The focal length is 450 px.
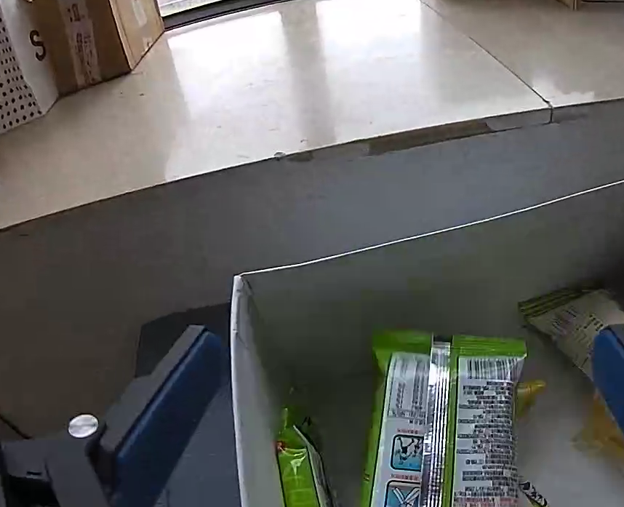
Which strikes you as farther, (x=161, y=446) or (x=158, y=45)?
(x=158, y=45)

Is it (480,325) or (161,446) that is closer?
(161,446)

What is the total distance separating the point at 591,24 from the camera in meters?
0.408

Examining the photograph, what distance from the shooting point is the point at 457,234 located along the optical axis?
230mm

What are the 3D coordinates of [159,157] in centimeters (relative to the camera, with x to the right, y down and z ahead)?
(-12.3, -7.1, 33.6)

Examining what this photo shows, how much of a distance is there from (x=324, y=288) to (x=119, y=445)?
0.574 ft

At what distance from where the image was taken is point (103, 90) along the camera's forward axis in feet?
1.693

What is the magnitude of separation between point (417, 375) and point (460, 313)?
0.084 meters

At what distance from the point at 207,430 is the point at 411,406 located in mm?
178

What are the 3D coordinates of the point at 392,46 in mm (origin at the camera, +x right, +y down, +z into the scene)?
(77, -214, 422)

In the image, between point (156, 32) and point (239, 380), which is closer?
point (239, 380)

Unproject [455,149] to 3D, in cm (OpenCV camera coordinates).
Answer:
(10.0, -7.3, 29.8)

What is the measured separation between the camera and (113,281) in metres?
0.360

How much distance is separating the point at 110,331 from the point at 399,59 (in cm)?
38.2

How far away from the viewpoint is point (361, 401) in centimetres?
28.9

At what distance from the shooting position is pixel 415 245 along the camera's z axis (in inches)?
9.11

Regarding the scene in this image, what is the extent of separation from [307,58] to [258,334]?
311 millimetres

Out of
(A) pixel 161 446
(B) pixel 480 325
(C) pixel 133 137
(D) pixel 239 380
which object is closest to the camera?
(A) pixel 161 446

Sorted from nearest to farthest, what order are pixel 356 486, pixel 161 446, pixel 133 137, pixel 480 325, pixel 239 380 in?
pixel 161 446 → pixel 239 380 → pixel 356 486 → pixel 480 325 → pixel 133 137

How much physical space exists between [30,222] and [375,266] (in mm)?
282

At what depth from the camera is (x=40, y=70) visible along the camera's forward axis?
50.4cm

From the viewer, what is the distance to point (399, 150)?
0.297 meters

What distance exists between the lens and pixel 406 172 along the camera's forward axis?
12.17 inches
